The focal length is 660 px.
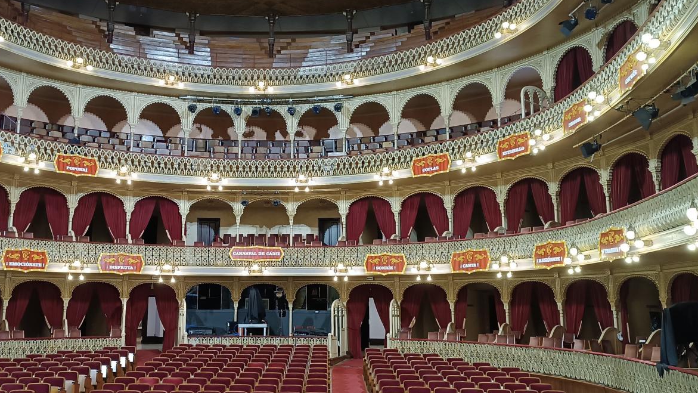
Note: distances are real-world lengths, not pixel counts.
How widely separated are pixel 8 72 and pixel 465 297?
1789 cm

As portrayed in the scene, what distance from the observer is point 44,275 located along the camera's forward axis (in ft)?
72.5

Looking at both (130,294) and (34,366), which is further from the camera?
(130,294)

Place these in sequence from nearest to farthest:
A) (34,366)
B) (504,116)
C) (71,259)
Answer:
(34,366), (71,259), (504,116)

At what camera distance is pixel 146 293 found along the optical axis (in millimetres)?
24381

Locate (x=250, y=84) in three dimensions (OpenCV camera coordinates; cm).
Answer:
(-389, -440, 2591)

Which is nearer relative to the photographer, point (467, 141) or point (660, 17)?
point (660, 17)

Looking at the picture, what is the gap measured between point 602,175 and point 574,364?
246 inches

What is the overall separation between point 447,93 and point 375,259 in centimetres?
667

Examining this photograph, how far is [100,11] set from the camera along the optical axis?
2695 centimetres

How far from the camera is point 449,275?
23319 millimetres

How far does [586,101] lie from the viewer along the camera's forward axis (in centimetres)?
1624

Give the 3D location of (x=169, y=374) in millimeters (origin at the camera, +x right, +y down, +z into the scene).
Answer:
(-3838, 3798, 14018)

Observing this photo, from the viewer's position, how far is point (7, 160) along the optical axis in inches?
801

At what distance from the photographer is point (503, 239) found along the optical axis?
67.9ft

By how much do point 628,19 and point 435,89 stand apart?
7794mm

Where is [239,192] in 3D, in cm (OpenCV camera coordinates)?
(-421, -14, 2519)

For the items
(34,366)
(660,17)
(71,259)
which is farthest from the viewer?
(71,259)

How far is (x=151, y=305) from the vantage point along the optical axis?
1073 inches

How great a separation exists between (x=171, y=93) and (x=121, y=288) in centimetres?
776

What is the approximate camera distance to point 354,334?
24.8m

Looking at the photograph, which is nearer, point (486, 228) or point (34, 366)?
point (34, 366)

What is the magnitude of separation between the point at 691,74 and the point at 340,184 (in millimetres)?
13453
